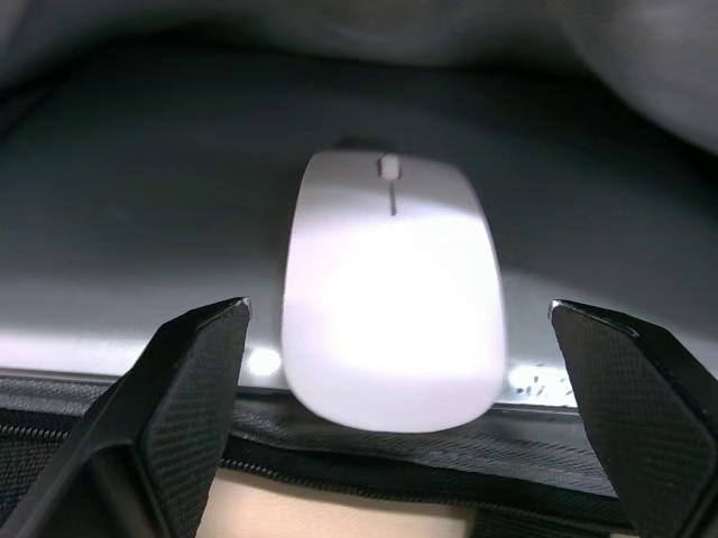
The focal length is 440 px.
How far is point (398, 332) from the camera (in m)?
0.106
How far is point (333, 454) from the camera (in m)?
0.114
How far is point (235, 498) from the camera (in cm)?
10.9
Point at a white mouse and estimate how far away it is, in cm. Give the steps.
Location: (390, 290)
Edges: (284, 286), (501, 298)
Size in the image = √((501 - 284)² + (298 - 286)²) = 217 px
Real size ≈ 5.7 cm
Distance = focal length · real size / size in the image = 440 · 5.7 / 217 = 11.6 cm
